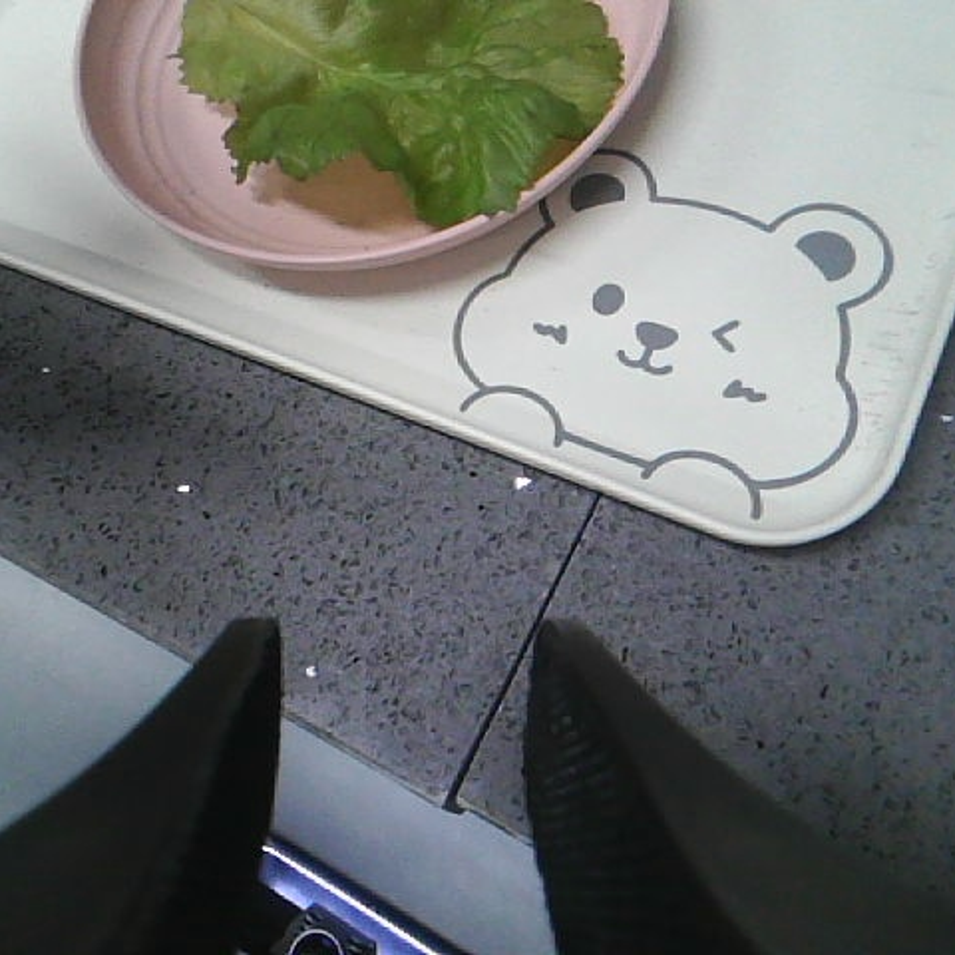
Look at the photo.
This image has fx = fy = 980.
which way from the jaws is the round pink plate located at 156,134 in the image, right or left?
Left
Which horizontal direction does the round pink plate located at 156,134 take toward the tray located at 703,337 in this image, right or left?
Right
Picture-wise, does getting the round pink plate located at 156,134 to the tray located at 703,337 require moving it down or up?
Down
